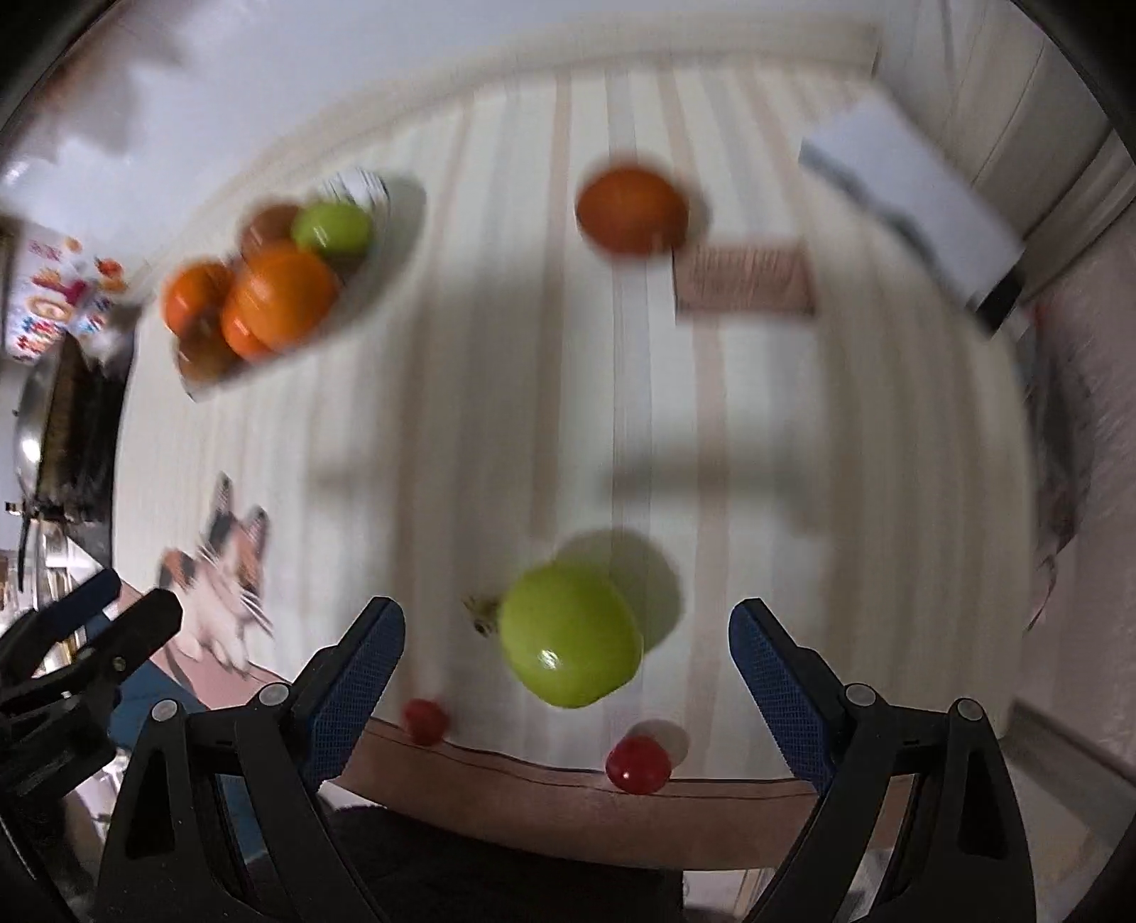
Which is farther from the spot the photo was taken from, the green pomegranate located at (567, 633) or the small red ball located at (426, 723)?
The small red ball
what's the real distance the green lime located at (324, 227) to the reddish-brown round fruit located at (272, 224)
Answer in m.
0.07 meters
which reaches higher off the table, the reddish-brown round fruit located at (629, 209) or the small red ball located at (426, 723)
The reddish-brown round fruit
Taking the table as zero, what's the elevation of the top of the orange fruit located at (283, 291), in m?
0.07 meters
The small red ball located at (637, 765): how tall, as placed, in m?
0.03 meters
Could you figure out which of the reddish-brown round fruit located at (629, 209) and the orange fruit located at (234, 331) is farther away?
The orange fruit
